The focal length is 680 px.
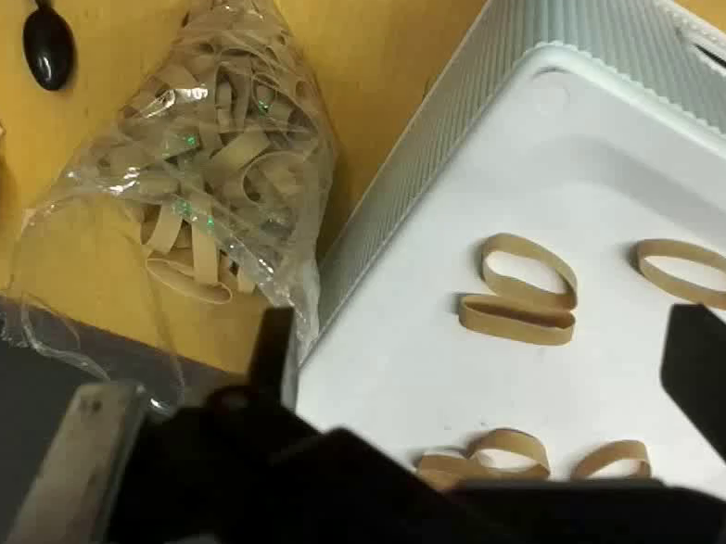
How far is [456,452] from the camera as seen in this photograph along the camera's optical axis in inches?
16.83

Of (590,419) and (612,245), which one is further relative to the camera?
(590,419)

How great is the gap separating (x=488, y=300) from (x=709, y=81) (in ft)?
0.48

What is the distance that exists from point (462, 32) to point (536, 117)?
17.1cm

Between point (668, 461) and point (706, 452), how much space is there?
0.02 m

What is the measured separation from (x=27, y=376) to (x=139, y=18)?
15.89 inches

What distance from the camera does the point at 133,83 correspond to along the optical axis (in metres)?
0.51

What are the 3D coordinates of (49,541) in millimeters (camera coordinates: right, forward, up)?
(-38, 82, -32)

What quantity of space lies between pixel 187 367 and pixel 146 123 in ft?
1.31

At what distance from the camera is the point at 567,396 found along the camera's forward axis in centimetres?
37.8

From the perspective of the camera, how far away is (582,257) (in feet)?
1.06

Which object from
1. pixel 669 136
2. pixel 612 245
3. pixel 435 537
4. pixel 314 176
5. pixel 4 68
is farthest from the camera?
pixel 4 68

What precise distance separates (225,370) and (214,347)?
1.11 inches

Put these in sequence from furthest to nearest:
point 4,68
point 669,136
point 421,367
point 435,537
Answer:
point 4,68
point 421,367
point 669,136
point 435,537

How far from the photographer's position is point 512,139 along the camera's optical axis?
292 millimetres

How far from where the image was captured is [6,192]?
0.60 meters

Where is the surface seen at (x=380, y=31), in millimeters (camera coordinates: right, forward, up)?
(11, 441, 157)

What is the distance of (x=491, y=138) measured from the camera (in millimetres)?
294

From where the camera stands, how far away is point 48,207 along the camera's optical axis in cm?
27.7

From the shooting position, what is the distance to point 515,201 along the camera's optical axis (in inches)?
12.29

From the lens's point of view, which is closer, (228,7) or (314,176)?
(314,176)

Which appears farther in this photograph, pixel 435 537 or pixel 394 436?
pixel 394 436

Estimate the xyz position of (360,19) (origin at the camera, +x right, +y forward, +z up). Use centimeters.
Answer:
(-0.2, 43.9, 16.4)
